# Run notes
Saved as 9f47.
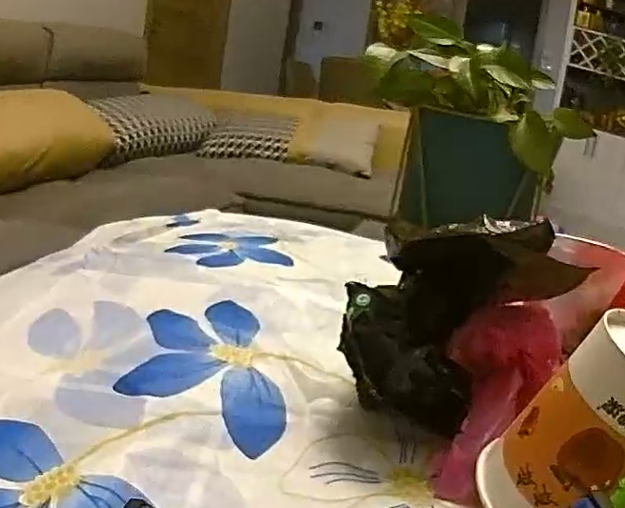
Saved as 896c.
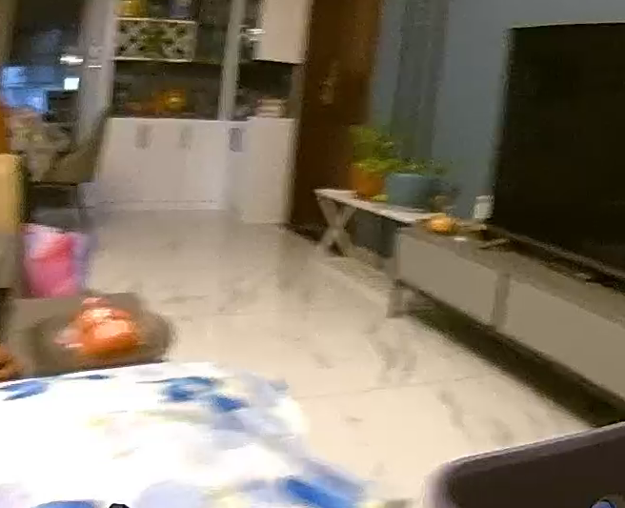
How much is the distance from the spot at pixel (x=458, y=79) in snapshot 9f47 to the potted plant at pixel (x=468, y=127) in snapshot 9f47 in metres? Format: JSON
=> {"value_m": 0.068}
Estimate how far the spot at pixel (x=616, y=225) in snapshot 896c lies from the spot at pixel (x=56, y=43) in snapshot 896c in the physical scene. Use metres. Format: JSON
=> {"value_m": 4.496}
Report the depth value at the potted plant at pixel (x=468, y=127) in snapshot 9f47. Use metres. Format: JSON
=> {"value_m": 0.655}
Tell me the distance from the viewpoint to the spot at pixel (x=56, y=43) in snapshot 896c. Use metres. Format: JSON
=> {"value_m": 4.401}
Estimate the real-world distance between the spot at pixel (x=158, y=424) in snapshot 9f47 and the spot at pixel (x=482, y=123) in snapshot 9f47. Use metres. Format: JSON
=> {"value_m": 0.539}
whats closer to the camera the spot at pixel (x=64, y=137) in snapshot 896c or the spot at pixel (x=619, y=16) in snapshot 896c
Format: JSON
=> {"value": "spot at pixel (x=619, y=16) in snapshot 896c"}
